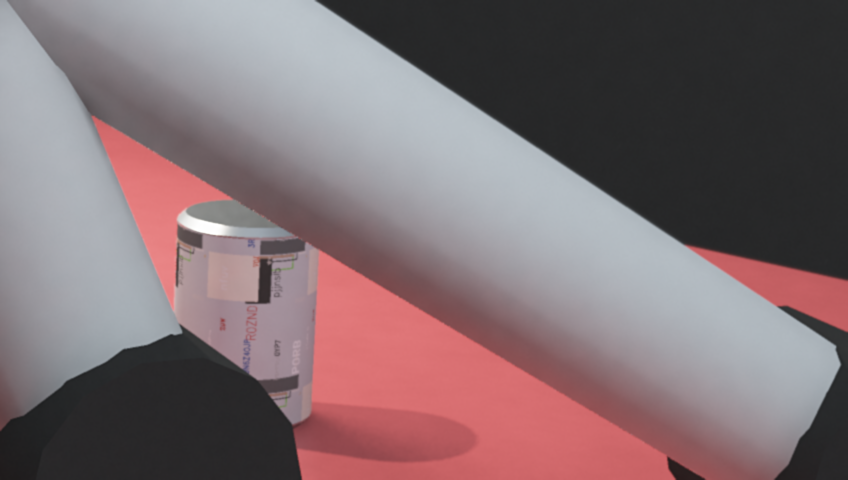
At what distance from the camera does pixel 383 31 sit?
177.22 inches

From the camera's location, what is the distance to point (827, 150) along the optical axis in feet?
13.694

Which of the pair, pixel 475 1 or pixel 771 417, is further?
pixel 475 1

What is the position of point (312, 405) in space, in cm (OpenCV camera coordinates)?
(-6.0, 8.9, 126.6)

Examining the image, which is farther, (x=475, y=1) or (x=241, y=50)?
(x=475, y=1)

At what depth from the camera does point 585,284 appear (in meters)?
0.837

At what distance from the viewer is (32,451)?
74.6 cm

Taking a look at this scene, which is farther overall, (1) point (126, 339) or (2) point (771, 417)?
(2) point (771, 417)

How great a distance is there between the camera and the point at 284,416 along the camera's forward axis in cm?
77.6

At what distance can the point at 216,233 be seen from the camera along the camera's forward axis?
3.879 ft

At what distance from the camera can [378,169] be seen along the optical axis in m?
0.788

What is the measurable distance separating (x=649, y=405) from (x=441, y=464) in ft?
1.057

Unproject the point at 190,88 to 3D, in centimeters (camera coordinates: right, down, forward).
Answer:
(-7.5, -4.9, 75.2)

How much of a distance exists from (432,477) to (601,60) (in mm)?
3209

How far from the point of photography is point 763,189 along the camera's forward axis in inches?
166.83

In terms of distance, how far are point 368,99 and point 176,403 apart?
0.120 meters

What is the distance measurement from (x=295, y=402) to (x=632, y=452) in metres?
0.177
